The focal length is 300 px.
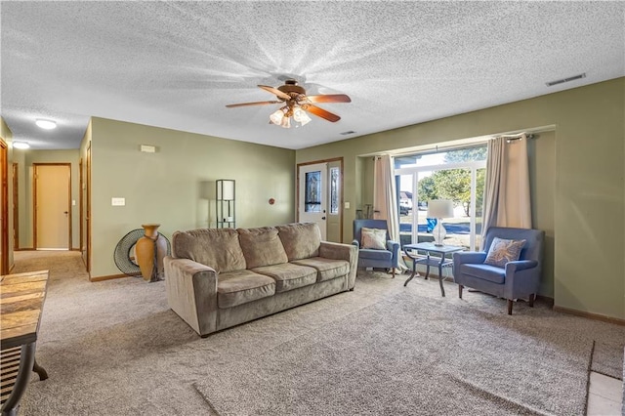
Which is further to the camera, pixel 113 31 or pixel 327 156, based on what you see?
pixel 327 156

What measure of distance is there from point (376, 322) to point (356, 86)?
252 cm

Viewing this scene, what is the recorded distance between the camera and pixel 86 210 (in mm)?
5273

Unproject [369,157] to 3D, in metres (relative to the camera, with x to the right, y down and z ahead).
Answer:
(1.16, -1.02, 6.00)

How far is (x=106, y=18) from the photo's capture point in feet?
6.72

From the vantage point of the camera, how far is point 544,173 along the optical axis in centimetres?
379

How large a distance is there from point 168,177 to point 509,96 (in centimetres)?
522

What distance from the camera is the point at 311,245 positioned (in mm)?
4273

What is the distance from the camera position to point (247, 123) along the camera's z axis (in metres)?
4.78

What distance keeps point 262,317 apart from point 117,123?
12.6 feet

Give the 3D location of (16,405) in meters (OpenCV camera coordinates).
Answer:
(-1.46, 0.98, 1.46)

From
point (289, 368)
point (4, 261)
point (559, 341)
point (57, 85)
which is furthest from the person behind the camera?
point (4, 261)

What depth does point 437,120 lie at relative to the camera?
4.55 m

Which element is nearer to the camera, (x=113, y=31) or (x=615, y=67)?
(x=113, y=31)

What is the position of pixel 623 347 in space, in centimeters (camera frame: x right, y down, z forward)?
(264, 118, 252)

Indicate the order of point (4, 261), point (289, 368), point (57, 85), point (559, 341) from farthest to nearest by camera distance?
1. point (4, 261)
2. point (57, 85)
3. point (559, 341)
4. point (289, 368)

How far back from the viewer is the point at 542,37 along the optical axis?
229cm

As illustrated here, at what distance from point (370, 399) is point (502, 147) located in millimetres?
3711

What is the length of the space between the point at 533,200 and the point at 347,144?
330 cm

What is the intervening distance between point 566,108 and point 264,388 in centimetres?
418

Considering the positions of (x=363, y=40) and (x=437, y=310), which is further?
(x=437, y=310)

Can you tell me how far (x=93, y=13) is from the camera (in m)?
2.00

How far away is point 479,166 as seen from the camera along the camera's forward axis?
448cm
